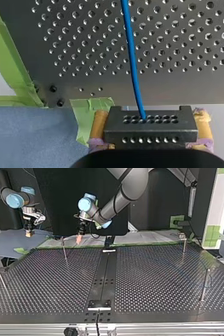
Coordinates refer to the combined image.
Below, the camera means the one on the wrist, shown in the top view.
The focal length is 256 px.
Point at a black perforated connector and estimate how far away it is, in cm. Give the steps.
Position in the image: (167, 136)
Endpoints: (104, 127), (196, 127)
Size in the image = 196 - 104 = 92 px
Physical size: about 3.9 cm
Depth = focal length * physical size / size in the image = 256 * 3.9 / 92 = 10.9 cm
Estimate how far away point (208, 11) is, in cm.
29.9
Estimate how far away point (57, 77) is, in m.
0.38
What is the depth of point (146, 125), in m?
0.11
